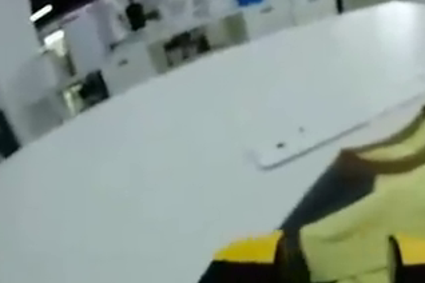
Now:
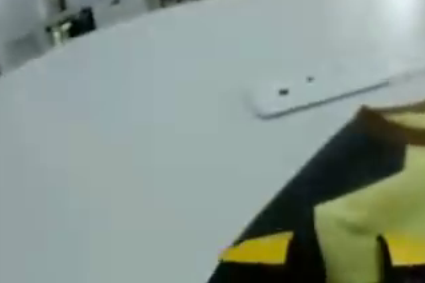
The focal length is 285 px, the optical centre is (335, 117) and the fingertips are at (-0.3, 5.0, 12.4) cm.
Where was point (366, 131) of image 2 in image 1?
[344, 169]
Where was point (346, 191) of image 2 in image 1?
[326, 215]
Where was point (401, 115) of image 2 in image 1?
[373, 151]
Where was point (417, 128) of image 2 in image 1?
[385, 160]
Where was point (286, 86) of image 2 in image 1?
[282, 139]
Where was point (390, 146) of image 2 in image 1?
[363, 177]
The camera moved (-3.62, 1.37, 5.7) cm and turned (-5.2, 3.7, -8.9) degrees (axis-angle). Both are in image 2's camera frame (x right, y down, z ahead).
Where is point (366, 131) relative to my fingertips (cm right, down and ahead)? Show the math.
Same point in image 1: (344, 169)
Lens distortion: small
Corrected for the turn = (344, 169) rotated by (5.2, -3.7, 8.9) degrees = (320, 142)
Shift in x = 320 - 366 = -46 px
Pixels from centre = 320 - 335 = -15 px
Depth = (focal length × move right - pixels from centre × move ahead) / shift = (285 × (-3.62) - (-15) × 5.7) / (-46) = (-1031.7 - (-85.5)) / (-46) = -946.2 / (-46) = 20.6 cm
Right of the camera = (x - centre x) × depth / focal length = (366 - 335) × 20.6 / 285 = 2.2 cm
Down from the camera = (y - centre y) × depth / focal length = (131 - 117) × 20.6 / 285 = 1.0 cm
From the fingertips = (right, down, depth) - fingertips = (2.2, 1.0, 20.6) - (-0.3, 5.0, 12.4) = (2.5, -4.0, 8.2) cm
Between the fingers? no
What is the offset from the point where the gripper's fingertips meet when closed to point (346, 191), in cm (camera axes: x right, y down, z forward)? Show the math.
Same point in image 1: (326, 215)
Lens distortion: small
Corrected for the turn = (326, 215) rotated by (5.2, -3.7, 8.9) degrees = (295, 184)
Shift in x = 295 - 346 = -51 px
Pixels from centre = 295 - 335 = -40 px
Depth = (focal length × move right - pixels from centre × move ahead) / shift = (285 × (-3.62) - (-40) × 5.7) / (-51) = (-1031.7 - (-228)) / (-51) = -803.7 / (-51) = 15.8 cm
Right of the camera ≈ 0.7 cm
Down from the camera ≈ 4.2 cm
From the fingertips = (right, down, depth) - fingertips = (0.7, 4.2, 15.8) - (-0.3, 5.0, 12.4) = (1.0, -0.8, 3.4) cm
Between the fingers? no
